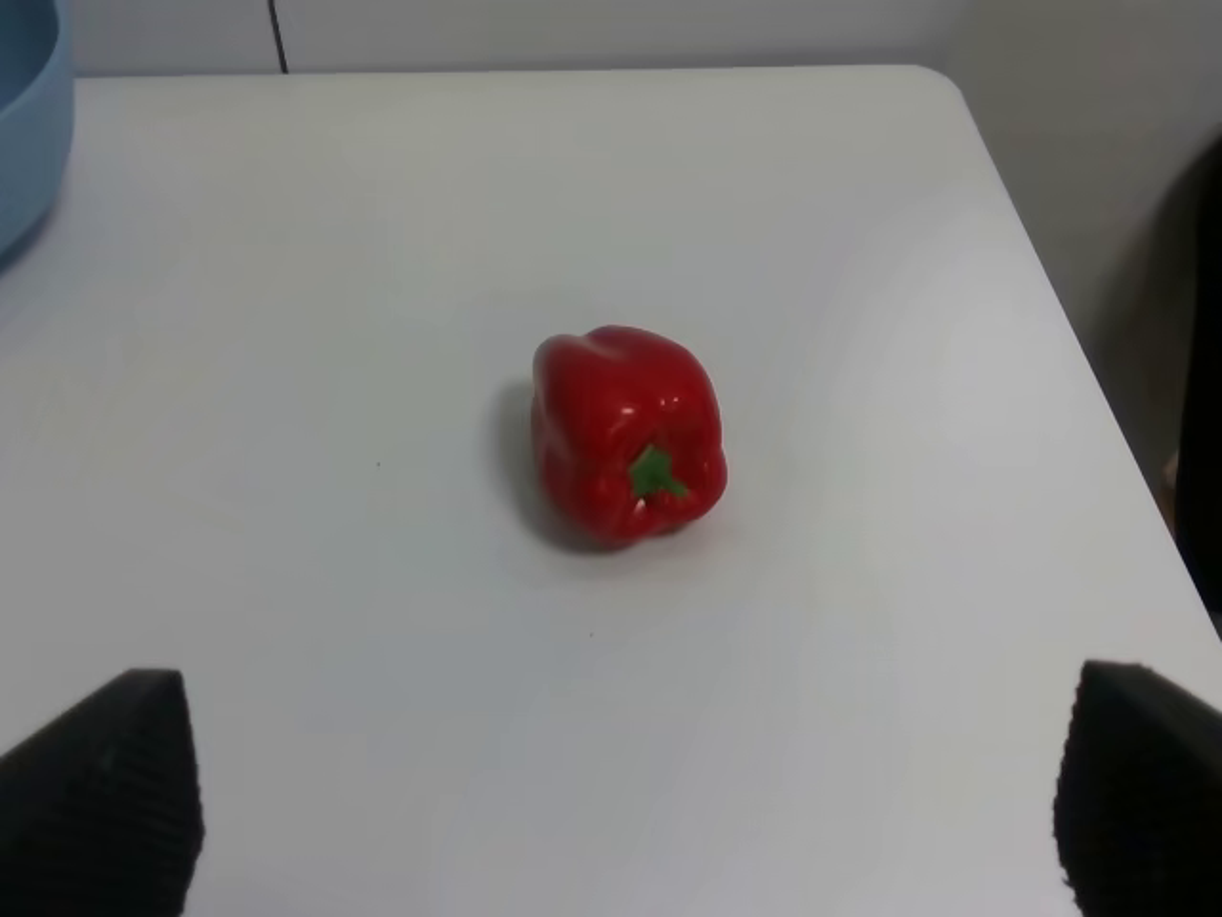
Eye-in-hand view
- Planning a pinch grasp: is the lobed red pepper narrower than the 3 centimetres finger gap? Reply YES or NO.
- NO
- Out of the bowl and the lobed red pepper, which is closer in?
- the lobed red pepper
